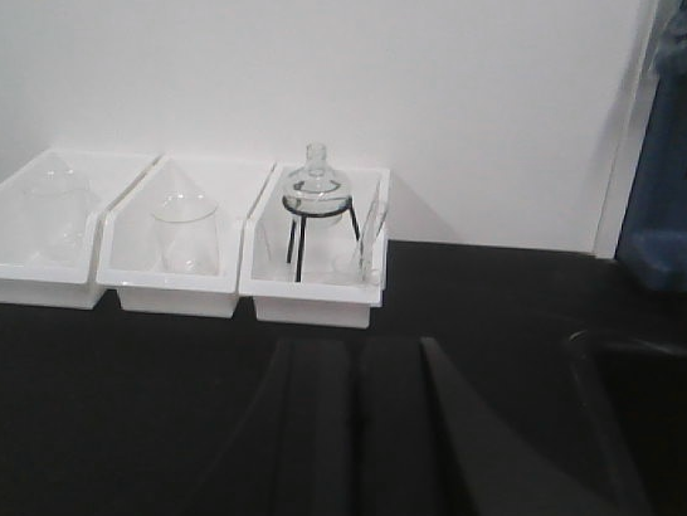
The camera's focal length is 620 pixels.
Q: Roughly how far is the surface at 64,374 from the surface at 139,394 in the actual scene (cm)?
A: About 8.6 cm.
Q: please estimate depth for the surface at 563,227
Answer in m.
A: Close to 0.853 m.
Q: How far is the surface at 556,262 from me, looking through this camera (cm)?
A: 84.1 cm or so.
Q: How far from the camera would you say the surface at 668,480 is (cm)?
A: 54.9 cm, roughly.
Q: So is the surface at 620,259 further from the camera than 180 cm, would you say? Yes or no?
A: No
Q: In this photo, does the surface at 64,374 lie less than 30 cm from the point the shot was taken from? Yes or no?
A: No
